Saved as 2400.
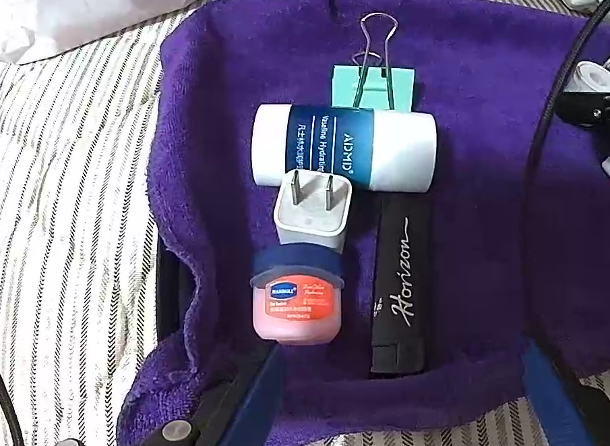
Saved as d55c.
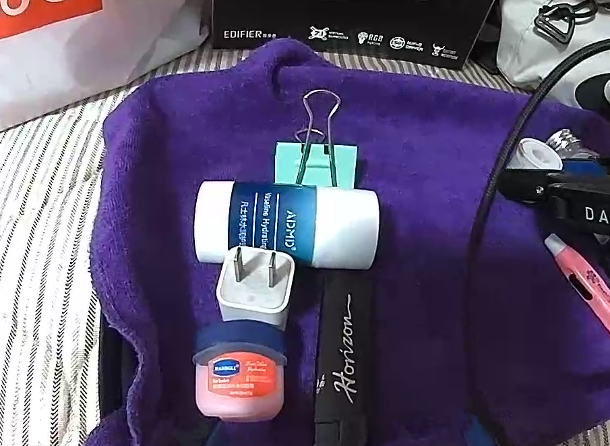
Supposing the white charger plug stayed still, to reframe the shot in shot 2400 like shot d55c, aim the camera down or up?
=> Up.
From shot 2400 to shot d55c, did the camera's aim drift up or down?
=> Up.
